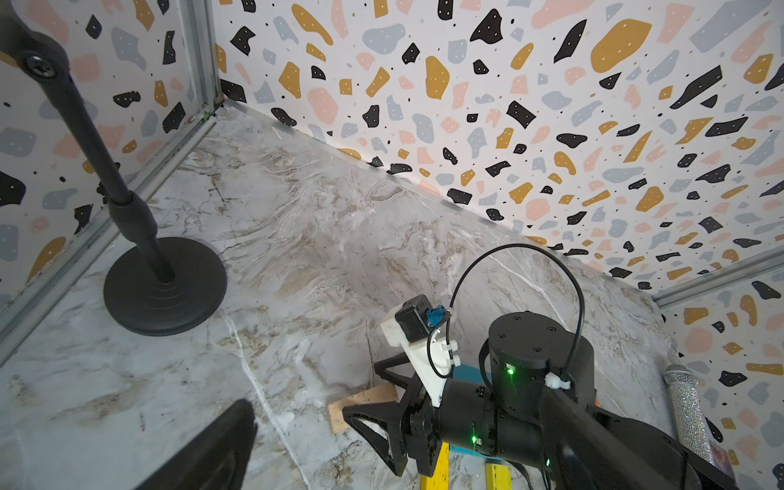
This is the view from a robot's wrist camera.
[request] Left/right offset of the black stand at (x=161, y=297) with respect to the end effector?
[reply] 0.250m to the left
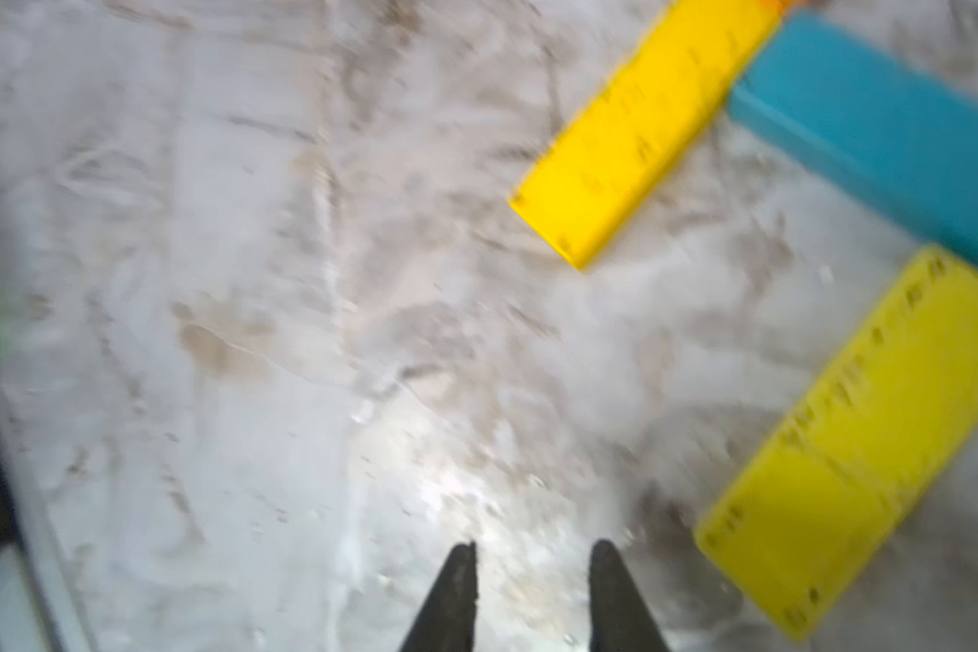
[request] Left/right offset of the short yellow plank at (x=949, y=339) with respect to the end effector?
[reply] 0.096m to the right
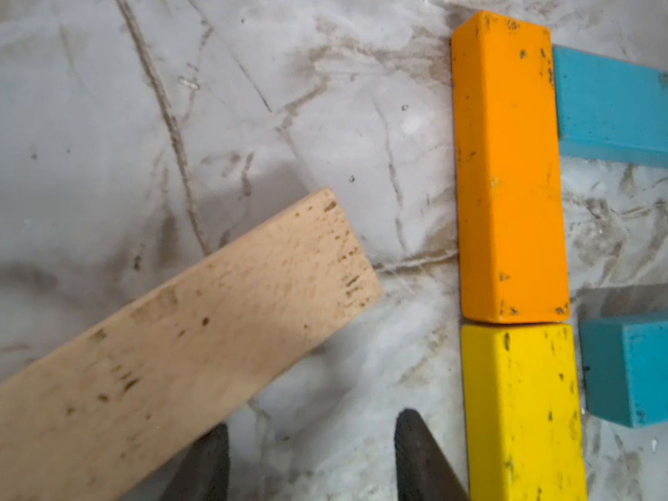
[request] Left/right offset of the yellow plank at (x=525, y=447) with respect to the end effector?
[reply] 0.061m to the right
